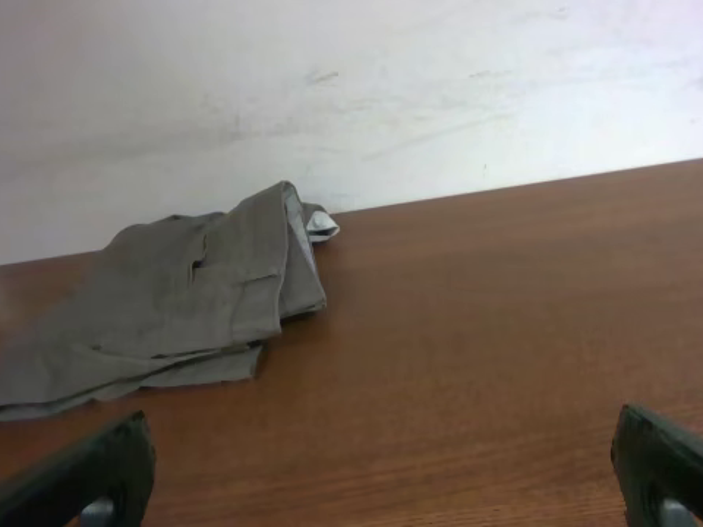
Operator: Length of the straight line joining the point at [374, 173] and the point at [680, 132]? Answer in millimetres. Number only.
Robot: 396
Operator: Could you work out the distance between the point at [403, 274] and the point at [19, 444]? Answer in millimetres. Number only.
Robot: 336
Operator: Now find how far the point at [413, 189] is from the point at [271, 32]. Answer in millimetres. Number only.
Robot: 247
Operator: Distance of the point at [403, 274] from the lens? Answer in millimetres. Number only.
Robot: 472
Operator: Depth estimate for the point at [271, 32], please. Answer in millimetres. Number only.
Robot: 534
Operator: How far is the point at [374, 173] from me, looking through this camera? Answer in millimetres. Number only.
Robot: 609
